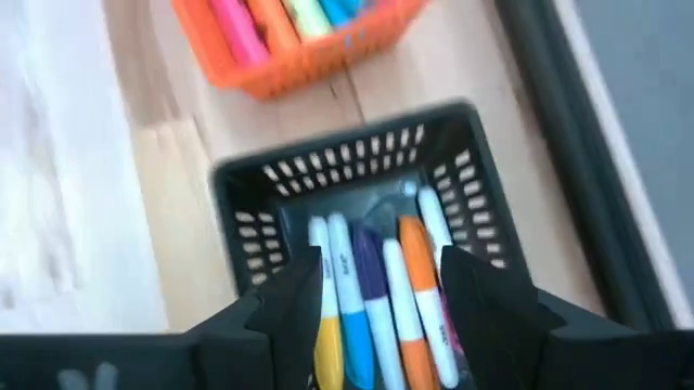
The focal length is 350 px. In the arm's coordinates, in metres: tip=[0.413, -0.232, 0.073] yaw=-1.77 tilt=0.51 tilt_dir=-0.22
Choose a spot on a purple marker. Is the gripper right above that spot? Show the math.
Purple marker: pixel (367, 243)
Spot straight below the gripper: (367, 253)
Gap right in the image: about 0.000 m
Gap up in the image: about 0.005 m
Image right, in the arm's axes = (cos(yaw), sin(yaw)) = (cos(-1.77), sin(-1.77)) = (-0.198, -0.980)
Image up, in the arm's axes = (-sin(yaw), cos(yaw)) = (0.980, -0.198)
Move = gap right * image right + gap up * image up = 0.000 * (-0.198, -0.980) + 0.005 * (0.980, -0.198) = (0.005, -0.001) m
Target = tip + move = (0.413, -0.232) + (0.005, -0.001) = (0.418, -0.233) m
Length of the move = sqrt(0.005^2 + (-0.001)^2) = 0.005 m
Lined up (within 0.02 m)? 0.005 < 0.02, so yes
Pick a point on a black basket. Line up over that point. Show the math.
Black basket: pixel (317, 178)
Spot straight below the gripper: (367, 253)
Gap right in the image: about -0.025 m
Gap up in the image: about 0.037 m
Image right, in the arm's axes = (cos(yaw), sin(yaw)) = (cos(-1.77), sin(-1.77)) = (-0.198, -0.980)
Image up, in the arm's axes = (-sin(yaw), cos(yaw)) = (0.980, -0.198)
Move = gap right * image right + gap up * image up = -0.025 * (-0.198, -0.980) + 0.037 * (0.980, -0.198) = (0.041, 0.017) m
Target = tip + move = (0.413, -0.232) + (0.041, 0.017) = (0.454, -0.215) m
Length of the move = sqrt(0.041^2 + 0.017^2) = 0.044 m
Lined up before the move (within 0.02 m)? 0.044 >= 0.02, so no
